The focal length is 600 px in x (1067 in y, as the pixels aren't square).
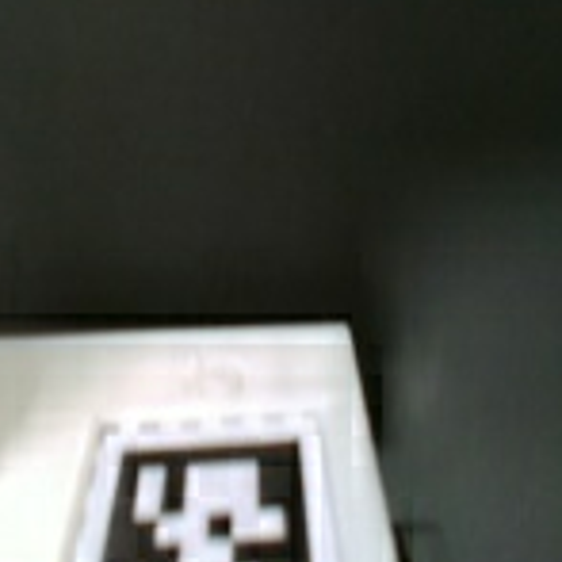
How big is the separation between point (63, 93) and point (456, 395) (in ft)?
0.212

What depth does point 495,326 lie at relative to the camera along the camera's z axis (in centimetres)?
9.4

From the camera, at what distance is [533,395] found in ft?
0.320

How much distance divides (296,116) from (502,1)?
0.096ft

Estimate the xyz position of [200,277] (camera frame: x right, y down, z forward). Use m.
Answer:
(-0.012, 0.000, 0.090)

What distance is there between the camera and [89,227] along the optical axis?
88 mm

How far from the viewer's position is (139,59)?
82 millimetres

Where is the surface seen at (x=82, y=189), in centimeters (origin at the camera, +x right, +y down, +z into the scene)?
(-2.9, -0.7, 8.6)

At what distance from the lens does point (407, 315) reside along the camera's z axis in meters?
0.093

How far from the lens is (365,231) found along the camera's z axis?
89 millimetres

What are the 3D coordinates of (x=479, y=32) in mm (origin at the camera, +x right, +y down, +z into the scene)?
(27, -19, 83)

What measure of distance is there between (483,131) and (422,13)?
14mm

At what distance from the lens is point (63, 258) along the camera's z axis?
0.291 feet

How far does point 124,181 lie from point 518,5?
5.6 centimetres

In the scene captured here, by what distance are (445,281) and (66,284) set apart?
5.7 cm

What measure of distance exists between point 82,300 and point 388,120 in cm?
4.8

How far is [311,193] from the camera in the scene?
8.7cm

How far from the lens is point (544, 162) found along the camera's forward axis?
3.47 inches
